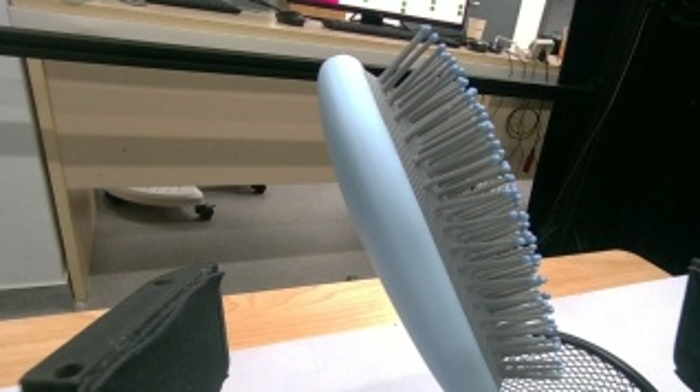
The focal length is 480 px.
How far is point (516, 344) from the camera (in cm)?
13.2
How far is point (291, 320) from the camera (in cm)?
38.6
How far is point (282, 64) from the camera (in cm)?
91.1
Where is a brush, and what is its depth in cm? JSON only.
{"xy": [428, 181], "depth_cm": 11.2}
